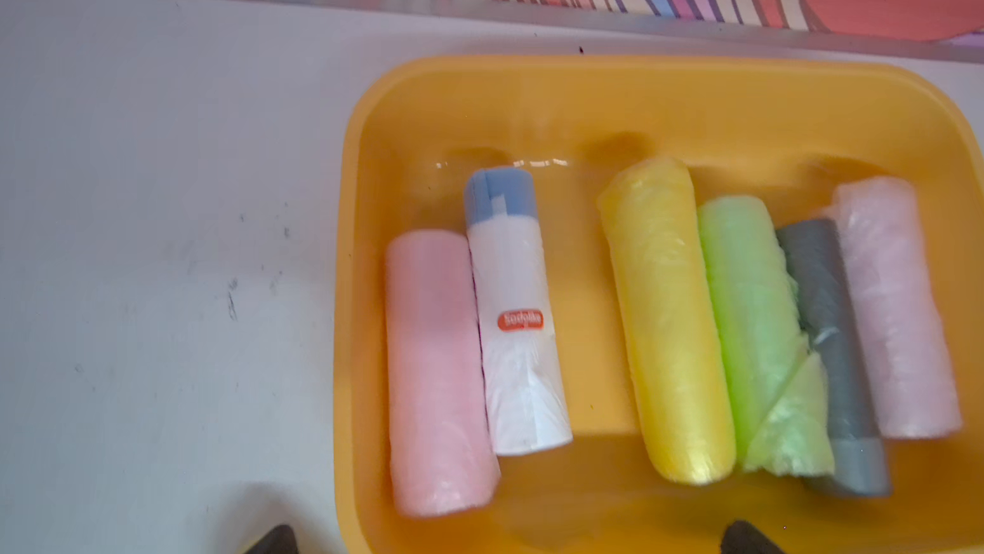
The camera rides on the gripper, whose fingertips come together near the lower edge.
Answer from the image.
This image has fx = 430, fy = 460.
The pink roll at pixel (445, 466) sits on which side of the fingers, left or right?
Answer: Horizontally, the pink roll at pixel (445, 466) is offset from the gripper to the left.
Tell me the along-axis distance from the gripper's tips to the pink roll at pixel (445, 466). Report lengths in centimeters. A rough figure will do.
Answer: In the pointing direction, the distance still to close between the jaws and the pink roll at pixel (445, 466) is 9 cm.
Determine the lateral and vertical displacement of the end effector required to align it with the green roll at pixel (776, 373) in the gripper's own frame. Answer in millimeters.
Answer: The alignment correction needed for the green roll at pixel (776, 373) in the gripper's frame is 141 mm right and 39 mm down.
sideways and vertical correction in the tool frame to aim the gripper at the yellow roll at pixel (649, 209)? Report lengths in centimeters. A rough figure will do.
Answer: The in-plane displacement from the gripper axis to the yellow roll at pixel (649, 209) amounts to 8 cm right and 3 cm up.
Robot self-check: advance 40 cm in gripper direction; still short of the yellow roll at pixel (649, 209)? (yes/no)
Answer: No
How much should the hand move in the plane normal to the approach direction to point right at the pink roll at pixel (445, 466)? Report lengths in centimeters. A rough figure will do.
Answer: The alignment correction needed for the pink roll at pixel (445, 466) in the end effector's frame is 3 cm left and 7 cm down.
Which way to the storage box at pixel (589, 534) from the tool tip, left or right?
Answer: To reach the storage box at pixel (589, 534), the hand has to go right.
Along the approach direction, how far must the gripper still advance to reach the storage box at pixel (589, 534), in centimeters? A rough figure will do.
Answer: To be level with the storage box at pixel (589, 534), the gripper must still advance 9 cm.
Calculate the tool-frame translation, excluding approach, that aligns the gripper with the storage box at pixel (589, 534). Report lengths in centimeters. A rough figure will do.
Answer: The in-plane displacement from the gripper axis to the storage box at pixel (589, 534) amounts to 4 cm right and 11 cm down.
